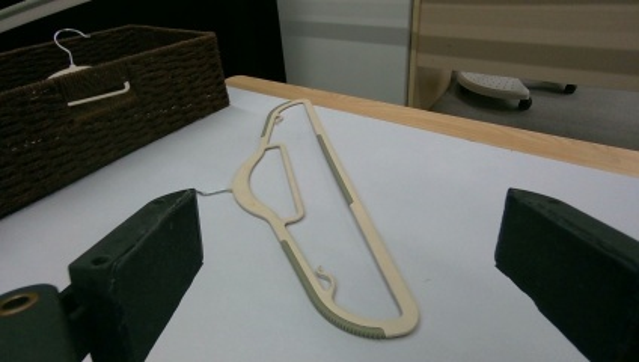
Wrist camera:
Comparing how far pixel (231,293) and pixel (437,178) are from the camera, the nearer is pixel (231,293).
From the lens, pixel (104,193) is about 39.1 cm away.
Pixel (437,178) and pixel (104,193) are 38.8 cm apart.
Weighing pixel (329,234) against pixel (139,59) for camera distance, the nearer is pixel (329,234).
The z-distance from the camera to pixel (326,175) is 37.7 cm.
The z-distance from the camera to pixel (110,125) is 42.7 cm.
